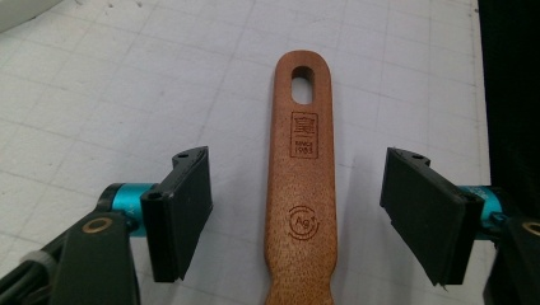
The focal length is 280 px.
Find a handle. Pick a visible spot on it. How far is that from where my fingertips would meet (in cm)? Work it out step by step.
Where the fingertips would meet: at (295, 168), depth ~ 11.2 cm
Handle: at (301, 238), depth ~ 9.3 cm
Ahead = object depth - fingertip depth = 9.3 - 11.2 = -1.9 cm
Right of the fingertips ~ 0.0 cm
Down from the fingertips ~ 2.3 cm
Total distance = sqrt(ahead**2 + right**2 + down**2) = sqrt((-1.9)**2 + 0.0**2 + 2.3**2) = 3.0 cm
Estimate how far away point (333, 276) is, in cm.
9.6
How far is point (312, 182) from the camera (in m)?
0.101
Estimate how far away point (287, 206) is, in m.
0.098
